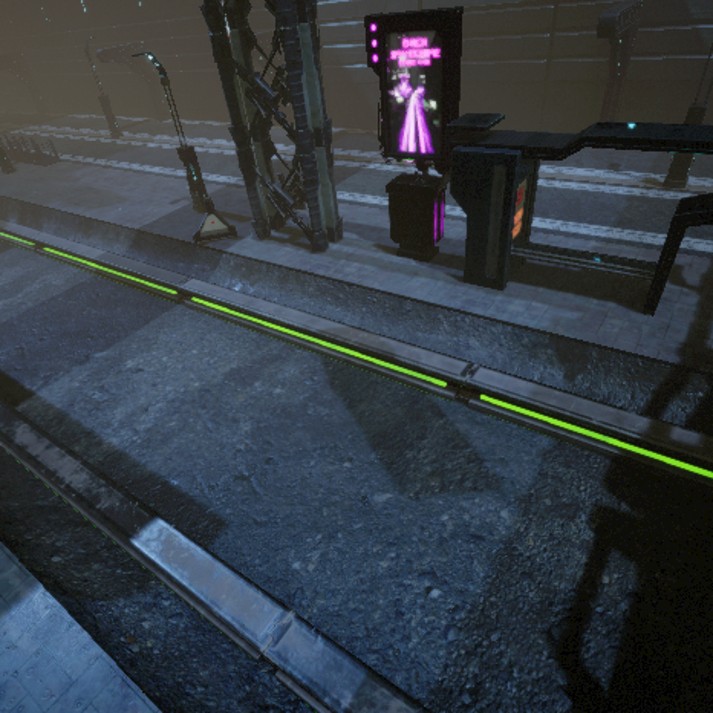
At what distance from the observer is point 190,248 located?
17.7 metres

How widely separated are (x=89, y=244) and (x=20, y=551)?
16.0 metres

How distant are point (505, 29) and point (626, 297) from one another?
15478mm

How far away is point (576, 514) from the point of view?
29.3 ft

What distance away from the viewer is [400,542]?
876 cm

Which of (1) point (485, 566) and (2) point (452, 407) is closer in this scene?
(1) point (485, 566)

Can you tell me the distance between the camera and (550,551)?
8.40 m

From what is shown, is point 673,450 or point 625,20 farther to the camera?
point 625,20

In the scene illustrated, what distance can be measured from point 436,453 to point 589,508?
9.67 feet

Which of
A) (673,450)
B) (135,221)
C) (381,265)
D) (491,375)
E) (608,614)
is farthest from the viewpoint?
(135,221)

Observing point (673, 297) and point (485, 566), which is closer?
point (485, 566)

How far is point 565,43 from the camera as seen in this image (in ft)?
67.5

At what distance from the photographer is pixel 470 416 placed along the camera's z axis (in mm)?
11059

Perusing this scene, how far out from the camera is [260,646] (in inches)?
269

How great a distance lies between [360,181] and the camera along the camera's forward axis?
2099cm

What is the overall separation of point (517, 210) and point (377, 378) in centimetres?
552

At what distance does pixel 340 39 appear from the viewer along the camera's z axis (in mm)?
25659

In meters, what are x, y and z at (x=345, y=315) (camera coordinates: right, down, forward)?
(-0.36, -1.16, 14.21)

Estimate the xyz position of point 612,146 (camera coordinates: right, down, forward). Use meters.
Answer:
(5.12, -4.22, 10.17)

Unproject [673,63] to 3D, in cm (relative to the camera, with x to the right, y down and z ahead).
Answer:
(1182, -1094, 1909)

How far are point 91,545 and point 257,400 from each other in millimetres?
4746

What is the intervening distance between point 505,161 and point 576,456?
6.56 m

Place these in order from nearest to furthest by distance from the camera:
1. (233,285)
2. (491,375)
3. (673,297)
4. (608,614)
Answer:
(608,614) → (491,375) → (673,297) → (233,285)
